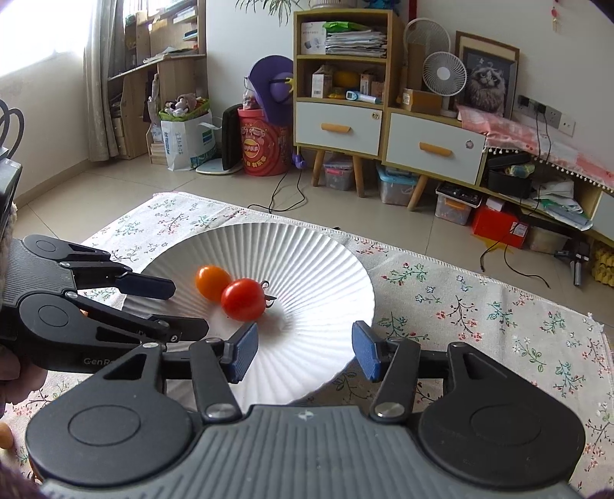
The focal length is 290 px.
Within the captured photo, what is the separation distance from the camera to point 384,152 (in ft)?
3.263

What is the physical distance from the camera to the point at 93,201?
127.2 cm

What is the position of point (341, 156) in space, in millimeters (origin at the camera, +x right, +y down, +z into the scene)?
(160, -450, 1168)

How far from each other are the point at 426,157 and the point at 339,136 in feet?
1.136

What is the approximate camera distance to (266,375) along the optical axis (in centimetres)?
17.9

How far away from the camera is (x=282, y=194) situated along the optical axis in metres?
1.195

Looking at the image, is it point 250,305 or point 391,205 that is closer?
point 250,305

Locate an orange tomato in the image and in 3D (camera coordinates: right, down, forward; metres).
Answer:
[212,282], at (-0.079, 0.019, 0.237)

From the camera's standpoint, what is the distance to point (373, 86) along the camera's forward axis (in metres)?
0.981

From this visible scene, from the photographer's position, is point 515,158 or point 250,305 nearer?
point 250,305

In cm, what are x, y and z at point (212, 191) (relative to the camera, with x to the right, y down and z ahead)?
(-42.5, -32.2, 125.4)

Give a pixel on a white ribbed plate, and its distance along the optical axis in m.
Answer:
(329, 257), 0.265 m

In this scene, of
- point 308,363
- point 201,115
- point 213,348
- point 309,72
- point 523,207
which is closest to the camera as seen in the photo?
point 213,348

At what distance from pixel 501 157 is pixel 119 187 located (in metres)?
1.871

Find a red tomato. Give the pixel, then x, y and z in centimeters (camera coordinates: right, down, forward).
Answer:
(243, 299), at (-4.9, 3.1, 22.4)

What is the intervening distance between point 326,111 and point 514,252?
35.90 inches

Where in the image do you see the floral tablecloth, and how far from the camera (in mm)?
(479, 307), 259 mm

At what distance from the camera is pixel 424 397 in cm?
18.9

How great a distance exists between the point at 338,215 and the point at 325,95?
0.498 metres

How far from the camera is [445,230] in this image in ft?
3.275

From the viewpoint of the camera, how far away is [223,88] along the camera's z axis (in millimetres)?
1408
